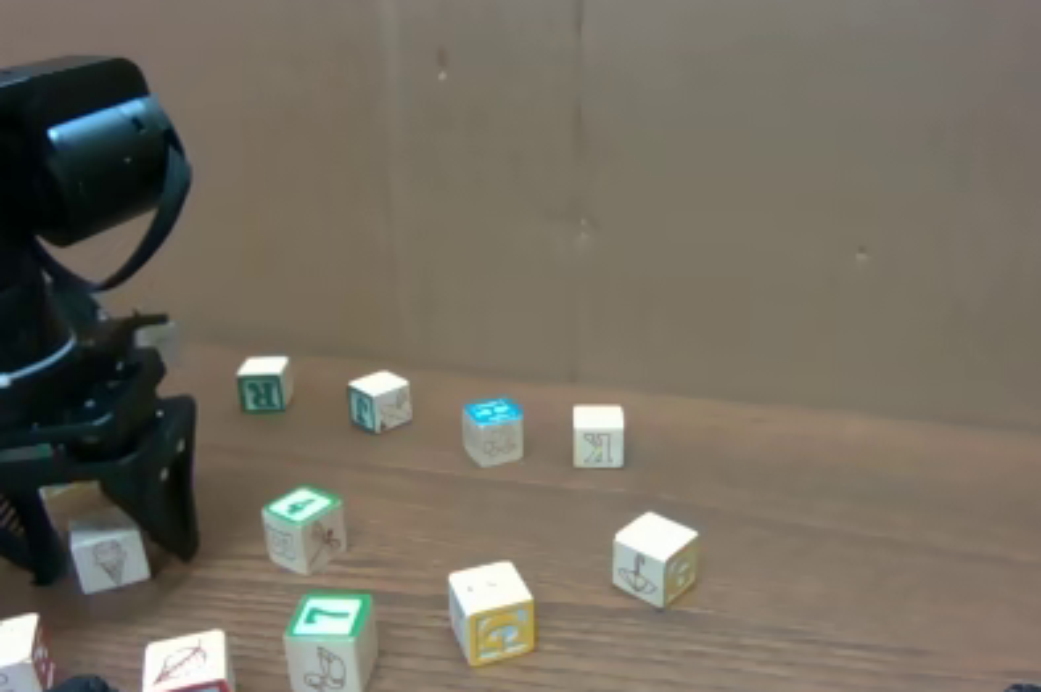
Find the true width of the white cube near (653,558). (Unit: inches) Tell me briefly.
Maybe 1.6 inches.
